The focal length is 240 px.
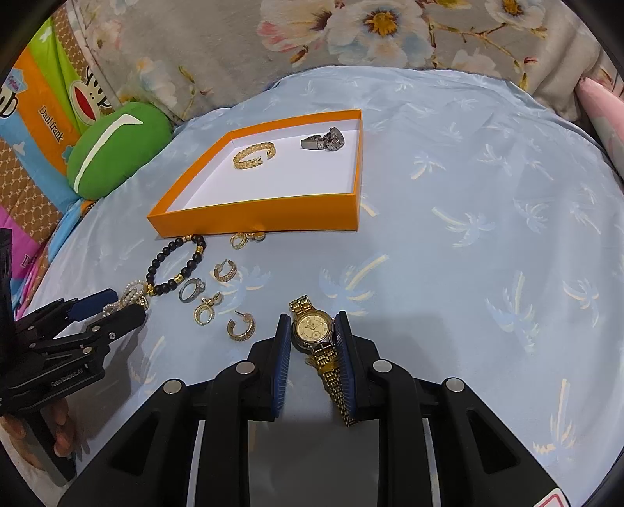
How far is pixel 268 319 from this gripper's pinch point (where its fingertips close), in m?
0.030

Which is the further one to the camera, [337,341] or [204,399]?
[337,341]

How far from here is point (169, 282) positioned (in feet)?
0.562

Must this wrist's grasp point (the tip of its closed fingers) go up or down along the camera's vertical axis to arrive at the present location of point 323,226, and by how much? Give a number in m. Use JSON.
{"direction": "up", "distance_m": 0.063}

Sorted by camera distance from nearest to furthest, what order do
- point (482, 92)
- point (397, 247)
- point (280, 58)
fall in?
point (397, 247) → point (482, 92) → point (280, 58)

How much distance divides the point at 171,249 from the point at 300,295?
0.475 feet

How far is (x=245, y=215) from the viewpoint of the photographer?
0.179 metres

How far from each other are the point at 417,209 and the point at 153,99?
29.50 inches

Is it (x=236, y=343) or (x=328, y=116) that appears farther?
(x=328, y=116)

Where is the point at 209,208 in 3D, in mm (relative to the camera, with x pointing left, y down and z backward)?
(84, -43, -179)

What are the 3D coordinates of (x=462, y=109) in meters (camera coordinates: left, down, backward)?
(-0.230, -0.235, -0.264)

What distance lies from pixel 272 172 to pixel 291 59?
37.8cm

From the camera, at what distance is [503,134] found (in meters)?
0.212

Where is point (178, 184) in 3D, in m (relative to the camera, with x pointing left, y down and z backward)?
(0.159, -0.092, -0.241)

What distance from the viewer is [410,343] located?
0.113 meters

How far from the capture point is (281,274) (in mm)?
161

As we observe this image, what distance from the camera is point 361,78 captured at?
0.358 m

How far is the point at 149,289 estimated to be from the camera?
0.563 ft

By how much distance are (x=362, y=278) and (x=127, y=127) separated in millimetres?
722

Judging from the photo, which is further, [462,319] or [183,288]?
[183,288]

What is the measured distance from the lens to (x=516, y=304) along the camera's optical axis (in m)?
0.106

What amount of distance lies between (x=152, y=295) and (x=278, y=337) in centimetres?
14.6

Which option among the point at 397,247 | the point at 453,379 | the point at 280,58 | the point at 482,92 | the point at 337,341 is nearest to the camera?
the point at 453,379

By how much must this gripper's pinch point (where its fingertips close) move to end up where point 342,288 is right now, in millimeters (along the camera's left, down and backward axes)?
(-16, -21, -15)

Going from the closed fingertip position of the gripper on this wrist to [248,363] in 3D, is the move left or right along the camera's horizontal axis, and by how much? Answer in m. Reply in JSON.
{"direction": "left", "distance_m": 0.024}

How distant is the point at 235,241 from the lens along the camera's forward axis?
0.631ft

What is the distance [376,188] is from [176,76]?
619 millimetres
